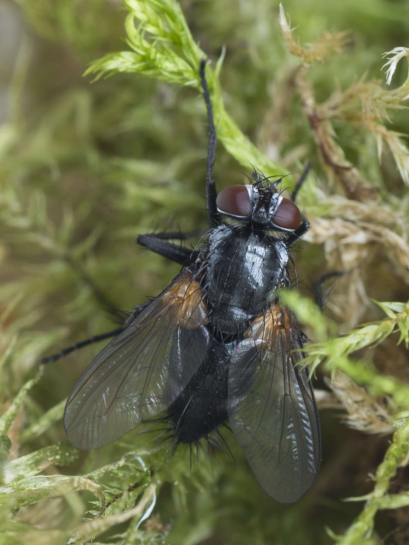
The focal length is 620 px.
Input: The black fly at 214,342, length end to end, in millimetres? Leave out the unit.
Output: 11
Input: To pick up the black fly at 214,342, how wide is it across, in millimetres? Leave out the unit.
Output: 5
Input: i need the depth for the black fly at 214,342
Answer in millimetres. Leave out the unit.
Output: 19
